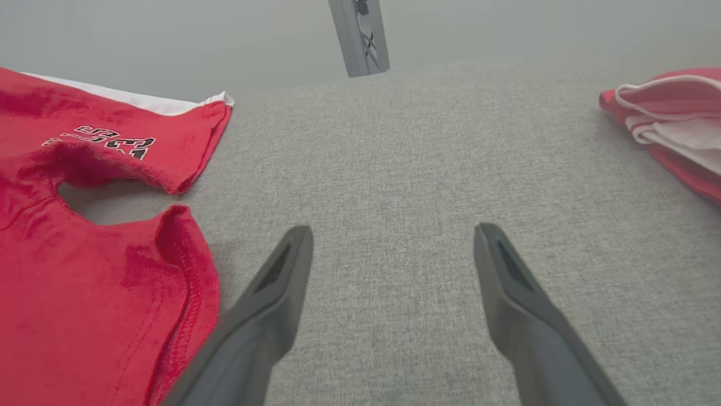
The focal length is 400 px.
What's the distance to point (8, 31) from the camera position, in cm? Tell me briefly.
Around 59.7 centimeters.
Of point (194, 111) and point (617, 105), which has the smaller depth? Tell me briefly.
Point (617, 105) is closest.
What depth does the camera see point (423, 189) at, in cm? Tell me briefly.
Depth: 20.7 centimeters.
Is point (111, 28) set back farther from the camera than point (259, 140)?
yes
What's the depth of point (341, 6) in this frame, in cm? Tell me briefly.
Around 56.0 centimeters.
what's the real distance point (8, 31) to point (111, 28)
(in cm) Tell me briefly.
That's roughly 16.2 centimeters.
